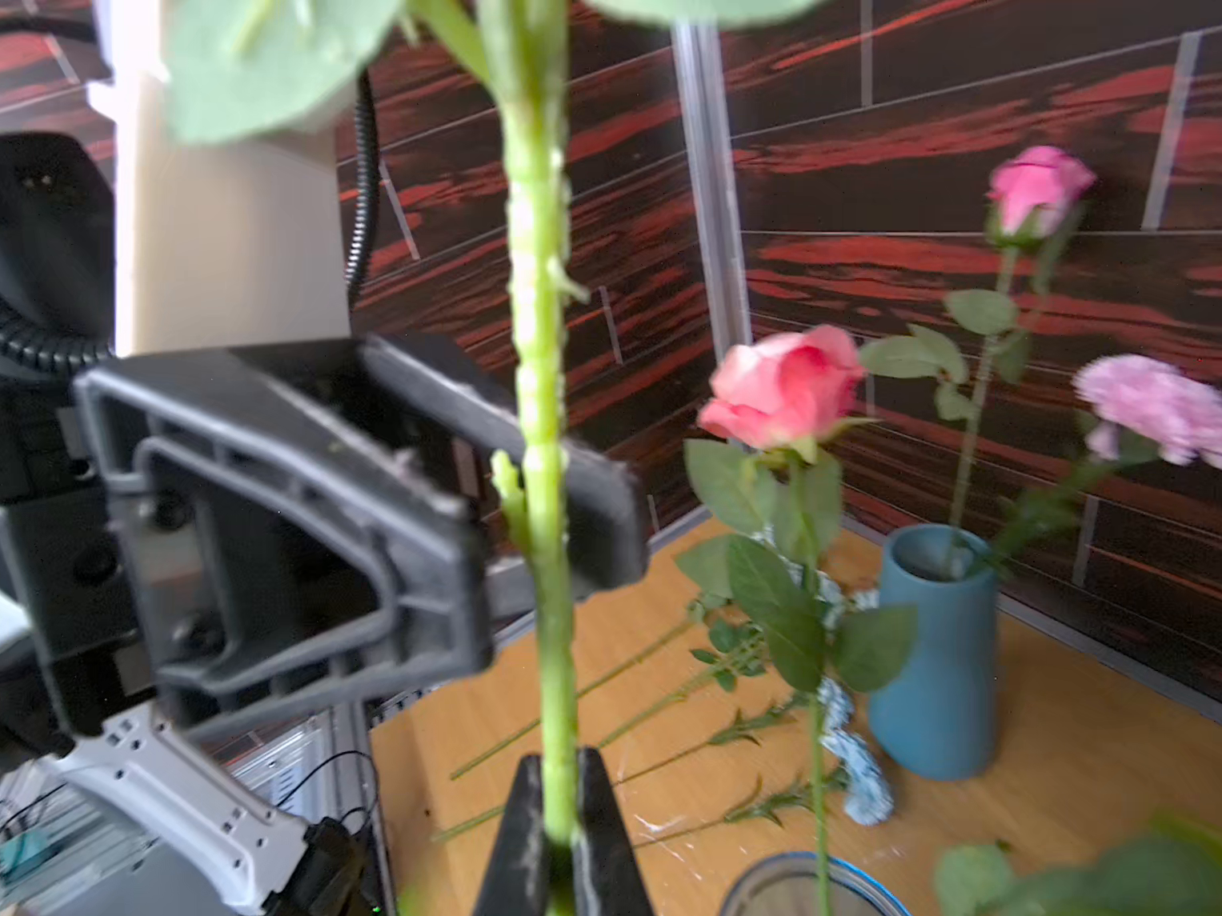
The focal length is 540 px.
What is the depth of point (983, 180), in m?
0.467
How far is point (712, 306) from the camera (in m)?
0.823
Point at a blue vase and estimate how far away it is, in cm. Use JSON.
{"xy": [938, 648], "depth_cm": 43.2}
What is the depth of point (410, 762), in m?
0.680
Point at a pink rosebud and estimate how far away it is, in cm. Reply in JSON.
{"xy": [1037, 187], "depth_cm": 37.0}
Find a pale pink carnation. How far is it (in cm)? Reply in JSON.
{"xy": [1170, 407], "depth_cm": 27.8}
